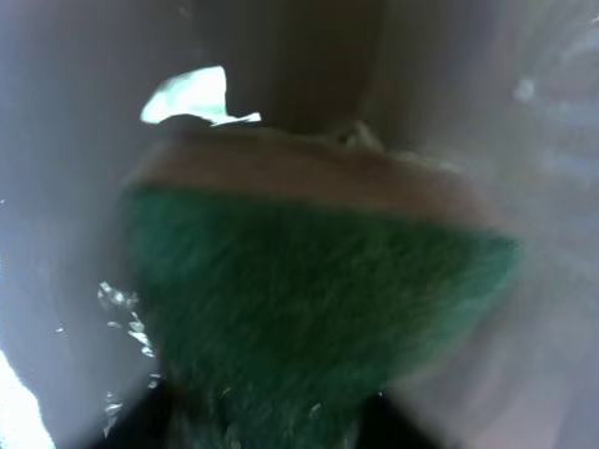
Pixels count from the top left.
the depth at the green sponge at <318, 287>, in metres?
=> 0.061 m
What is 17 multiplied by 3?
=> It's 51.
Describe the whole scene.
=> A close-up, blurry view shows a green and brown sponge-like object in front of a smooth greyish surface. The surface has some bright reflections, including one above the object and another at the lower left. Dark shapes show at the bottom edge.
The point at <466, 173> closer than 0.05 m to the lens? Write 1 for yes and 0 for no.
=> 0
Where along the depth axis is the point at <276, 105>, counting from the camera, in metres?
=> 0.068 m
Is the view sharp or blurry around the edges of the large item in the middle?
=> Its edges look blurry.
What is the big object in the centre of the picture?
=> It looks like a sponge with a rough green side and a brownish layer along its top edge.
How far apart, point to point, are the point at <276, 105> and the green sponge at <318, 287>, in metres?
=> 0.031 m
